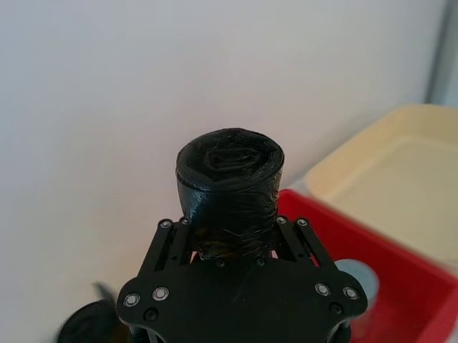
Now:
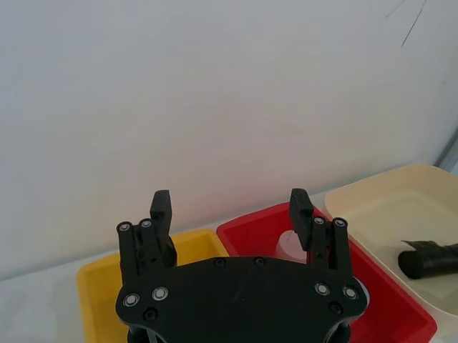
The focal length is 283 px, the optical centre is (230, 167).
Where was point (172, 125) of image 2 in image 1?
[129, 153]
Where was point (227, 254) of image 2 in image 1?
hidden
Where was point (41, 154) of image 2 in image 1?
[3, 229]
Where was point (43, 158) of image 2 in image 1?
[7, 232]
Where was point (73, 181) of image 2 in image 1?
[50, 243]
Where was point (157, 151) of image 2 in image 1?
[125, 184]
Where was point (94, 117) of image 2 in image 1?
[43, 173]
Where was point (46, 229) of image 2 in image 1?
[45, 301]
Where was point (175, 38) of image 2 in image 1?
[91, 64]
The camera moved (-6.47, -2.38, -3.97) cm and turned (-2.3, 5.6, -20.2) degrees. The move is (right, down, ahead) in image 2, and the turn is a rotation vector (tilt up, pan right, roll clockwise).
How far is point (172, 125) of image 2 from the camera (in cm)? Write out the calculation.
Same point in image 1: (129, 153)
Lens distortion: small
Without the rotation = (129, 153) rotated by (2.3, -5.6, 20.2) degrees = (110, 100)
Shift in x = 110 - 172 = -62 px
Pixels from centre = 110 - 230 = -120 px
Depth = (focal length * move right - pixels from centre * move ahead) / shift = (283 * (-6.47) - (-120) * (-3.97)) / (-62) = (-1831.01 - 476.4) / (-62) = -2307.41 / (-62) = 37.2 cm
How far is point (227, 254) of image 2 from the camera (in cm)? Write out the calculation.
Same point in image 1: hidden, so can't triangulate
Depth ~ 37.6 cm
